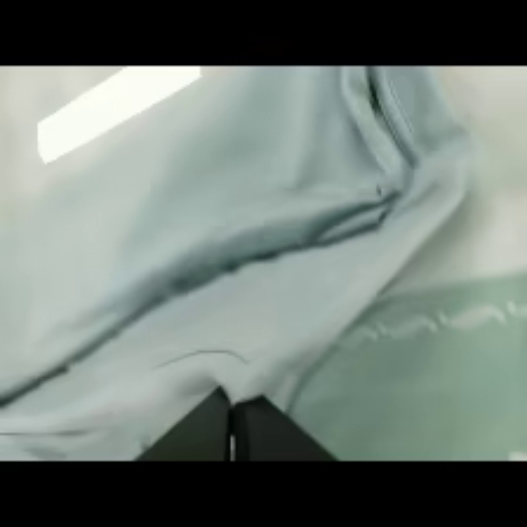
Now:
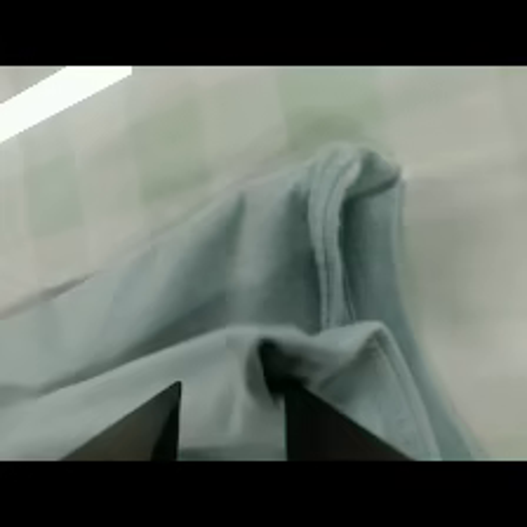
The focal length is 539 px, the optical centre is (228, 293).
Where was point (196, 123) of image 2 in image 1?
out of view
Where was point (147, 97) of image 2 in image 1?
out of view
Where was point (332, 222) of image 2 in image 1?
out of view
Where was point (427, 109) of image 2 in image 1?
out of view
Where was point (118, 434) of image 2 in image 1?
on the gripper
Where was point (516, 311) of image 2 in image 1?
out of view
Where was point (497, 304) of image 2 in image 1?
out of view
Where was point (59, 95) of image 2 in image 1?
out of view
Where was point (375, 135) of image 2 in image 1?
out of view
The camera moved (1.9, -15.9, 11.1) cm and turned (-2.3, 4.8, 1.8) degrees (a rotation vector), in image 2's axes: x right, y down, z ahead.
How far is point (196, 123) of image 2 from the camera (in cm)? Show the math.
In image 1: out of view, so can't triangulate
Depth by eye: about 24.8 cm
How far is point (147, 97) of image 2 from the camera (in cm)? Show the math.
In image 1: out of view, so can't triangulate
Depth by eye: about 26.3 cm
